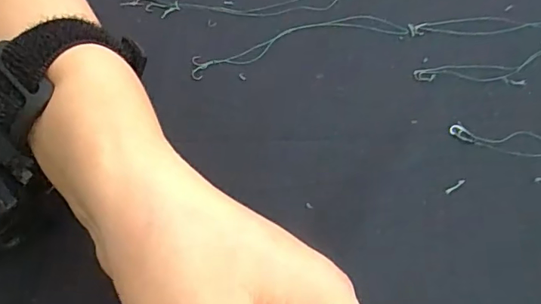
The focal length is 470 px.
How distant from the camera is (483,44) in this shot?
0.33 meters

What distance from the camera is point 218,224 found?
15.0cm

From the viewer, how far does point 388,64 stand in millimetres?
309

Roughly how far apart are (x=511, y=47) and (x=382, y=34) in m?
0.09

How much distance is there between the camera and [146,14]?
31.1 cm

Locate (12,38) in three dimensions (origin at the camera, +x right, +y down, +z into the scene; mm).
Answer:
(-105, -46, 181)

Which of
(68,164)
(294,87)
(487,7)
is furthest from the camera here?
(487,7)

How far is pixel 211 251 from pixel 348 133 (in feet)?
0.51

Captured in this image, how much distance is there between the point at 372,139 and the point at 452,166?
46mm

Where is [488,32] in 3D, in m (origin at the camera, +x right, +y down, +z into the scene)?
(0.151, -0.084, 0.337)

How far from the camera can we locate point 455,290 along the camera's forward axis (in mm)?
242

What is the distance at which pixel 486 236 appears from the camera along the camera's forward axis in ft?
0.85

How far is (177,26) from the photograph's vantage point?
0.31 metres

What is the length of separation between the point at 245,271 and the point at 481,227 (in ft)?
0.55

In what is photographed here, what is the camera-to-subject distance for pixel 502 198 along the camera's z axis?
271 millimetres

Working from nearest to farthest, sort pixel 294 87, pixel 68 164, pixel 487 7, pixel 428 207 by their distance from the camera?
pixel 68 164
pixel 428 207
pixel 294 87
pixel 487 7

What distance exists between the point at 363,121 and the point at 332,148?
0.086 ft

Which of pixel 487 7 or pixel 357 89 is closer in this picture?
pixel 357 89

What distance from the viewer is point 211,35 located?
306 mm

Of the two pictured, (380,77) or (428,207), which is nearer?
(428,207)

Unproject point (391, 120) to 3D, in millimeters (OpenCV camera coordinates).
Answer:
(72, -19, 286)

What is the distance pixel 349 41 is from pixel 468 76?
0.260ft

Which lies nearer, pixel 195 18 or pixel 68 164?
pixel 68 164
